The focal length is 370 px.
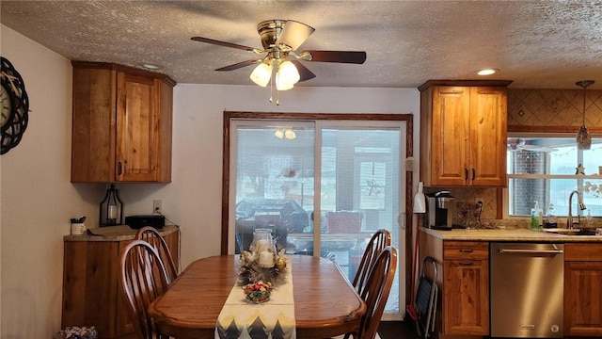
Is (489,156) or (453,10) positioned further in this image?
(489,156)

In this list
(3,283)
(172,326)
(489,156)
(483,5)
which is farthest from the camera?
(489,156)

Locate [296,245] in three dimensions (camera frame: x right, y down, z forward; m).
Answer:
(-0.04, 0.74, 3.59)

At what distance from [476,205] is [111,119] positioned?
3363 mm

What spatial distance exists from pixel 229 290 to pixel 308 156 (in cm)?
196

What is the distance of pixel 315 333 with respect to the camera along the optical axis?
1489 mm

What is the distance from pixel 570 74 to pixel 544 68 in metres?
0.39

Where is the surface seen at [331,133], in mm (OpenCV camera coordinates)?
(302, -358, 3611)

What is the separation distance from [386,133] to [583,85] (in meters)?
1.79

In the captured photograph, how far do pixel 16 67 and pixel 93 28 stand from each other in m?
0.57

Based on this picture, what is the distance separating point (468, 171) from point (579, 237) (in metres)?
0.97

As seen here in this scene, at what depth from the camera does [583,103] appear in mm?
3586

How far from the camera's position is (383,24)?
6.89 ft

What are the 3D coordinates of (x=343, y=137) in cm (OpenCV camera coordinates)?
(42, -31, 362)

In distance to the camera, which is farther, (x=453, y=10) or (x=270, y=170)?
(x=270, y=170)

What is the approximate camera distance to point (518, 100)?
11.8 feet

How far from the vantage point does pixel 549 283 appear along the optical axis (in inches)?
115

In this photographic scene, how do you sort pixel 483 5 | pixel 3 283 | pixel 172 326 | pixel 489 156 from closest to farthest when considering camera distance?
1. pixel 172 326
2. pixel 483 5
3. pixel 3 283
4. pixel 489 156

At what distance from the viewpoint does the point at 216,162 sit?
3.51m

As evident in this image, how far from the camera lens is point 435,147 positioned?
3.28m

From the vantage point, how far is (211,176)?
351 cm

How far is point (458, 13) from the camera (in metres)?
1.94
